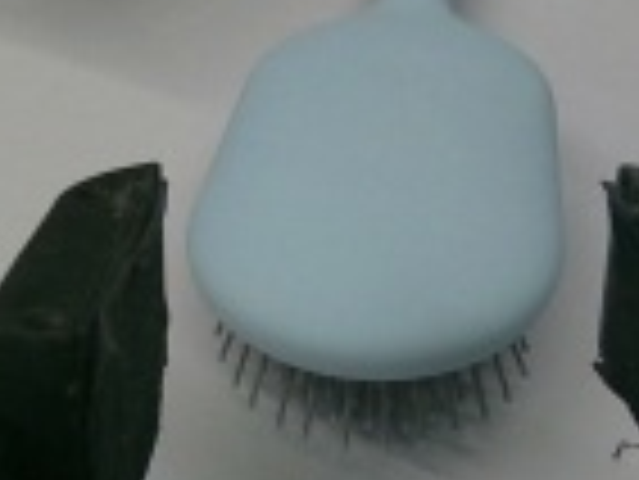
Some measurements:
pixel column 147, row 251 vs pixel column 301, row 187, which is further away The farther one is pixel column 301, row 187.
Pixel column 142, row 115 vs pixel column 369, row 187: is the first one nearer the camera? no
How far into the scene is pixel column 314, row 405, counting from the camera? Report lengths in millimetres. Pixel column 314, row 405 sits about 206 millimetres away.
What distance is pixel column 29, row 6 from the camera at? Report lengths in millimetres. I'd say 312 millimetres.
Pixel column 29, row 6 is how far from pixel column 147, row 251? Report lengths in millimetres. roughly 248 millimetres
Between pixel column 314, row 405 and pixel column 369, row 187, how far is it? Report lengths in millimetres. roughly 48 millimetres
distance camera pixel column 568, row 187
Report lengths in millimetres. Pixel column 568, row 187 sits about 249 millimetres away.
